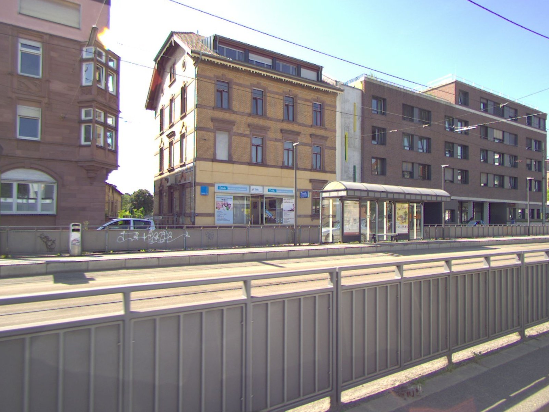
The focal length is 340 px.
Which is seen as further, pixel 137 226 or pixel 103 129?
pixel 103 129

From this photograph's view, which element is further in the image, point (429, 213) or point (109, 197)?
point (109, 197)

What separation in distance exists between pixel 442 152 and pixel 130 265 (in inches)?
1558

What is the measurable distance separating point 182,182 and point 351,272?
18.7 m

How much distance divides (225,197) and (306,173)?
26.5 ft

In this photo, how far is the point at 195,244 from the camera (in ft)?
44.6

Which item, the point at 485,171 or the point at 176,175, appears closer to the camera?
the point at 176,175

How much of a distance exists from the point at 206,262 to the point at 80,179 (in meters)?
13.1

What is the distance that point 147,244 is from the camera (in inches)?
491

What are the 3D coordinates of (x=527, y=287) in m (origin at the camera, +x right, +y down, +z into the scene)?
(2.98, 0.92, 4.14)

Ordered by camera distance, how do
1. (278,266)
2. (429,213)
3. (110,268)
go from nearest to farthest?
1. (110,268)
2. (278,266)
3. (429,213)

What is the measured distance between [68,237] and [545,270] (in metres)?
11.8

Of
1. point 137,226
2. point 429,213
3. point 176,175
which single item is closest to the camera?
point 137,226

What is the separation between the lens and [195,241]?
44.4ft

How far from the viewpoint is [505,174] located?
1944 inches

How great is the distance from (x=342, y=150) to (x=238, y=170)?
1117cm

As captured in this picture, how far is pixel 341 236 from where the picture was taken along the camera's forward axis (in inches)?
704

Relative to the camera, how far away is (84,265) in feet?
30.7

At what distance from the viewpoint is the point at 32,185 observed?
60.9 ft

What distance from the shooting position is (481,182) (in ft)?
149

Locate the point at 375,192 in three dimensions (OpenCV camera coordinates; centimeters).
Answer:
(493, -63, 1680)

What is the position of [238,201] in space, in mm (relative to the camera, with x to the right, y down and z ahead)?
(-2872, -344, 26343)

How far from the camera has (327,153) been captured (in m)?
30.5
